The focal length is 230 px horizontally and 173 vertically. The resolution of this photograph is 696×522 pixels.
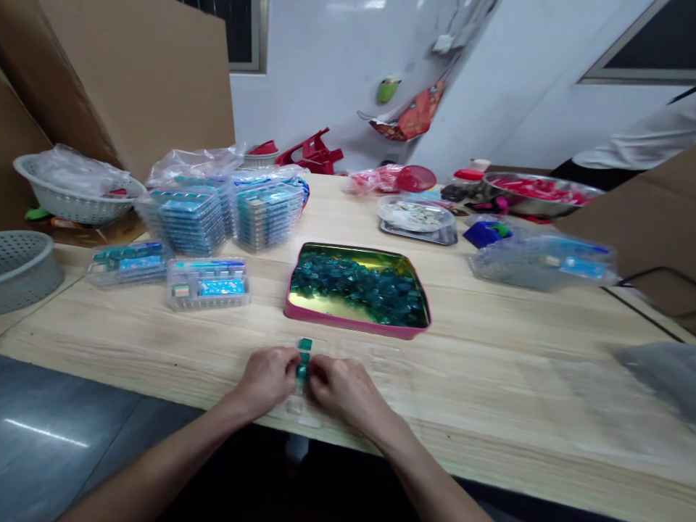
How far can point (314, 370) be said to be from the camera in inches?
12.88

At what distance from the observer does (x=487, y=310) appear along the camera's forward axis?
608 millimetres

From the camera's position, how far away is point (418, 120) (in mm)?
1594

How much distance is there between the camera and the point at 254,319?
39.1 centimetres

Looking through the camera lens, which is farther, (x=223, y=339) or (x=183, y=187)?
(x=183, y=187)

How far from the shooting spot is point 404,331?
436 mm

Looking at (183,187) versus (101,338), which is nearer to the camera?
(101,338)

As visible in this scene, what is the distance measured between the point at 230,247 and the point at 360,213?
1.677 feet

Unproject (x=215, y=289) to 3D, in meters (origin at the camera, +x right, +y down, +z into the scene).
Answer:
(-0.229, 0.068, 0.354)

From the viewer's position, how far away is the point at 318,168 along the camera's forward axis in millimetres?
1643

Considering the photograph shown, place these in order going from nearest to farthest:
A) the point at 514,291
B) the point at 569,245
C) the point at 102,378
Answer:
the point at 102,378
the point at 569,245
the point at 514,291

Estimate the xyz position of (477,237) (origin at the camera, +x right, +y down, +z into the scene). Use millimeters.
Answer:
(349, -92, 842)

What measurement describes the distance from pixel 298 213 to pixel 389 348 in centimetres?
41.6

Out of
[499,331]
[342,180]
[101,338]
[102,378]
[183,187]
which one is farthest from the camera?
[342,180]

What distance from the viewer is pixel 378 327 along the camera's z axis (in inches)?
16.66

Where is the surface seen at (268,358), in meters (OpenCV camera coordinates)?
(-0.099, 0.168, 0.277)

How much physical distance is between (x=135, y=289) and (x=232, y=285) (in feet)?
0.722

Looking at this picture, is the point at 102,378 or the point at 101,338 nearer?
the point at 102,378

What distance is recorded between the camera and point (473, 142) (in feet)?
5.428

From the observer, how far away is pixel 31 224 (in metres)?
0.321

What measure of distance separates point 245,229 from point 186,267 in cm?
19.6

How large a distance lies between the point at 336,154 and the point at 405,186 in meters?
1.211

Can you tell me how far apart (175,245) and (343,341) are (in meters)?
0.442
